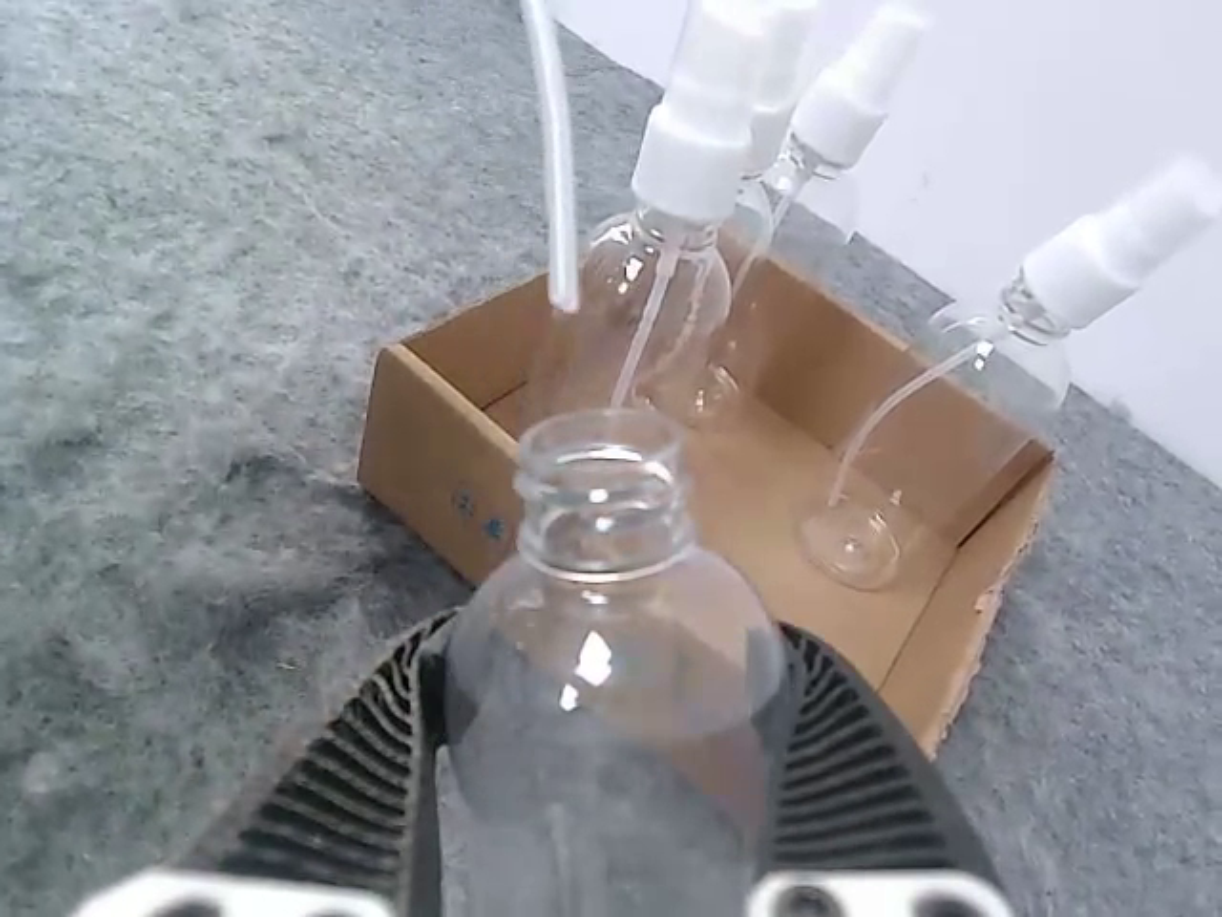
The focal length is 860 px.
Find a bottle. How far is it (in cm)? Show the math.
Position in the image: (617, 658)
Edges: (447, 662), (783, 662)
Size in pixels = 783 - 447 = 336 px
Physical size ≈ 4.5 cm
Depth = focal length · physical size / size in pixels = 860 · 4.5 / 336 = 11.5 cm
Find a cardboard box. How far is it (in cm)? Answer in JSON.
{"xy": [440, 447], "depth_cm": 21.2}
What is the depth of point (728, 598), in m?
0.116
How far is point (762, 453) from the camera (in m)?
0.316
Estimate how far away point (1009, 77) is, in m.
0.408
